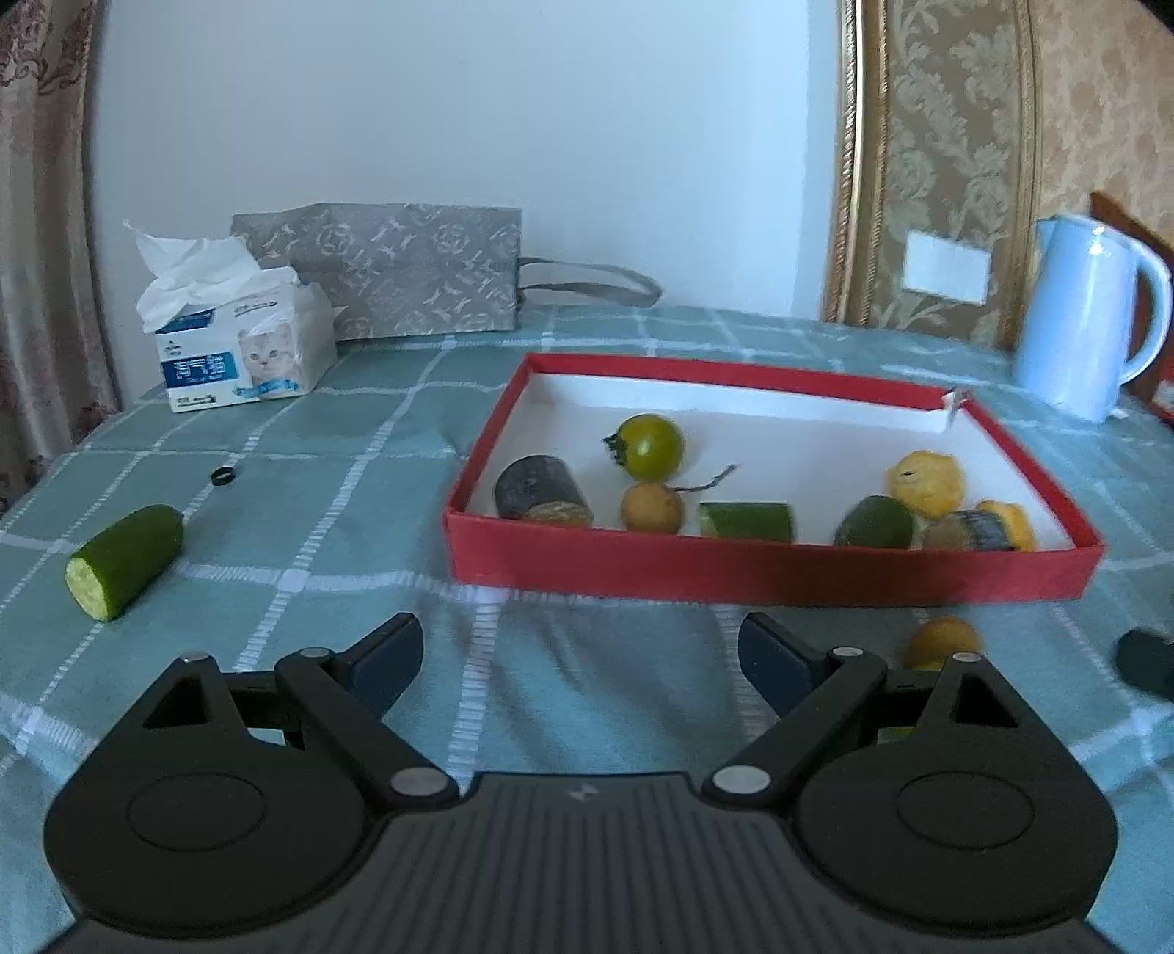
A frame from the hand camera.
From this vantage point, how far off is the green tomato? About 26.0 cm
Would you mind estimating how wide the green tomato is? About 3.5 cm
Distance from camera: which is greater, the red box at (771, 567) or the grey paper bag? The grey paper bag
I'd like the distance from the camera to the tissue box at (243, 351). About 34.4 cm
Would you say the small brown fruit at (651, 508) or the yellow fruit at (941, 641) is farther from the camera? The small brown fruit
